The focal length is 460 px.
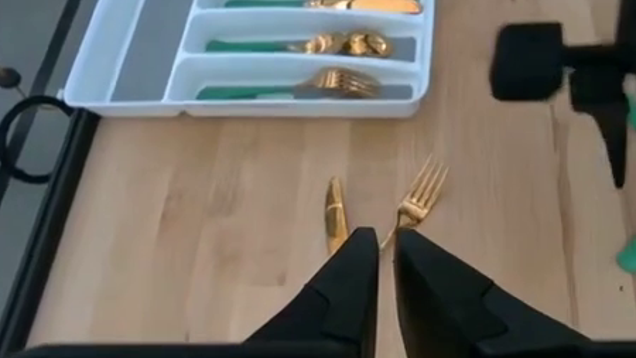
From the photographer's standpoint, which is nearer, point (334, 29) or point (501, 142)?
point (501, 142)

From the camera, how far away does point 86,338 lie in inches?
17.34

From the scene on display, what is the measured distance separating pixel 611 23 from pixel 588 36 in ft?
0.086

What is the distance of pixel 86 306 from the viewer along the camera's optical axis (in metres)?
0.453

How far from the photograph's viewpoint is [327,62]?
452 mm

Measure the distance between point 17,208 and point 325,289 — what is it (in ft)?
6.169

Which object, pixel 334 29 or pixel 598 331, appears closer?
pixel 598 331

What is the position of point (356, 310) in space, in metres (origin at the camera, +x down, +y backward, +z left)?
(0.019, -0.067, -0.006)

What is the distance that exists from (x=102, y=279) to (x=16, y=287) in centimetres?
8.5

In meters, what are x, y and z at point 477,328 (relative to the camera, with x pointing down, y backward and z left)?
(0.020, -0.061, -0.021)

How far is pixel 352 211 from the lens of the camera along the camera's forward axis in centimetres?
42.0

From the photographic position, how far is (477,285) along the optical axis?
0.074 metres

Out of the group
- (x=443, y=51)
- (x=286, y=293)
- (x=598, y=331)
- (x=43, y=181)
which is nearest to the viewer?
(x=598, y=331)

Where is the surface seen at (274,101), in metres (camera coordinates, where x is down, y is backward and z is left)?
(-0.073, -0.431, 0.040)

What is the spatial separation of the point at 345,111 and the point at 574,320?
0.260m

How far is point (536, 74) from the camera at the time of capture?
248mm

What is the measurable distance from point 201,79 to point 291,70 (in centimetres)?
10.6

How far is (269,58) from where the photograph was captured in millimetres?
469

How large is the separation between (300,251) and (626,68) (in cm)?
28.7

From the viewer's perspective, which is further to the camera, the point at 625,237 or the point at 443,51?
the point at 443,51

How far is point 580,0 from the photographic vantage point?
0.441 m

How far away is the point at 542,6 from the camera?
0.450m

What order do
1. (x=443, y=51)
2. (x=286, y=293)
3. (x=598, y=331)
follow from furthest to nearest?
(x=443, y=51)
(x=286, y=293)
(x=598, y=331)
